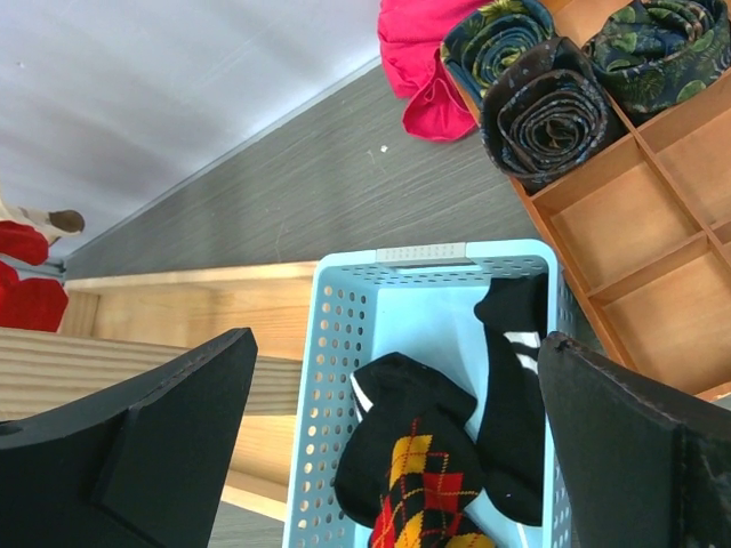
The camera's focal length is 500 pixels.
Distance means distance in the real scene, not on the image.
Prompt: For the log: distance between pixel (423, 29) and pixel (556, 273)?
Response: 27.9 cm.

Prompt: For the log: distance between pixel (175, 144) and pixel (280, 418)?
Response: 40.8 cm.

Prompt: For the log: distance between pixel (516, 295) and pixel (422, 295)?
Response: 12.4 cm.

Prompt: Relative to the camera, is pixel (423, 29) farther off than pixel (556, 273)? (Y/N)
Response: Y.

Prompt: does pixel (175, 144) sit closer to the lens than pixel (422, 295) does
(Y/N)
Response: N.

